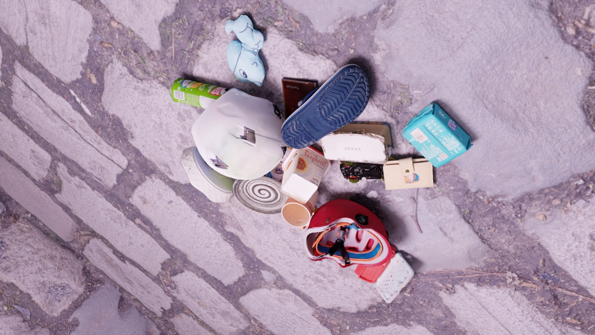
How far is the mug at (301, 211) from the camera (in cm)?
119.9
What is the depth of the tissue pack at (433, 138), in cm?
93.1
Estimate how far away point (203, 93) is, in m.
1.12
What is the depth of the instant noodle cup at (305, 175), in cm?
112.5
